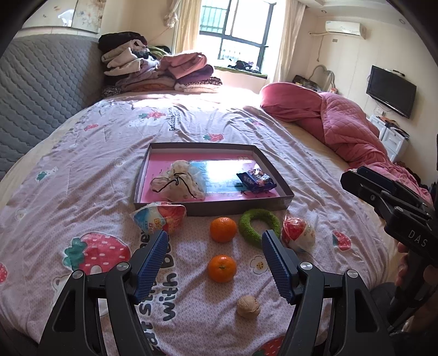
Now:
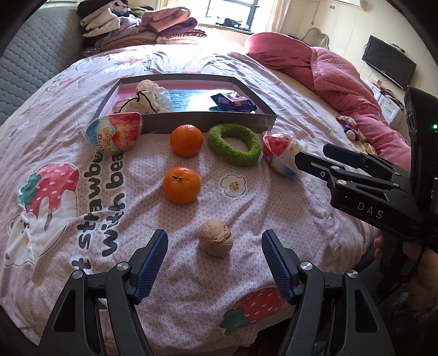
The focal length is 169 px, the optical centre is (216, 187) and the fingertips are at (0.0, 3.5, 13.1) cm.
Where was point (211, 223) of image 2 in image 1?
[247, 300]
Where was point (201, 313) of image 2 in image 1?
[237, 354]
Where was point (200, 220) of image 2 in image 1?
[236, 294]
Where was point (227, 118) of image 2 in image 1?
[254, 203]
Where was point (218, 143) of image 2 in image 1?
[248, 232]
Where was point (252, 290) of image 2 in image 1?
[271, 338]
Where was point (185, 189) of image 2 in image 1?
[226, 274]
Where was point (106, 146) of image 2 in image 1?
[155, 232]
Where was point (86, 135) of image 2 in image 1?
[134, 217]
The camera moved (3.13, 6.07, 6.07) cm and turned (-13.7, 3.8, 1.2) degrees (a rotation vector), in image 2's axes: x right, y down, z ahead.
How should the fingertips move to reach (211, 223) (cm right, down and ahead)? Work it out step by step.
In image 1: (247, 300)
Lens distortion: too large to triangulate
Estimated depth ≈ 13.8 cm
Right of the camera = (x − centre x) × depth / focal length = (211 − 216) × 13.8 / 169 = -0.4 cm
Down from the camera = (y − centre y) × depth / focal length = (223 − 187) × 13.8 / 169 = 2.9 cm
Offset = (right, down, depth) − fingertips = (-0.4, 2.9, 13.8) − (0.0, 3.5, 13.1) = (-0.4, -0.6, 0.7) cm
Would the fingertips close on that exact spot? maybe
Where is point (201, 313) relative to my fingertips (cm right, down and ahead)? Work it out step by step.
In image 1: (237, 354)
Lens distortion: too large to triangulate
Estimated depth ≈ 11.2 cm
Right of the camera ≈ -1.2 cm
Down from the camera ≈ 10.5 cm
Offset = (right, down, depth) − fingertips = (-1.2, 10.5, 11.2) − (0.0, 3.5, 13.1) = (-1.2, 7.0, -1.9) cm
Would the fingertips close on that exact spot? no
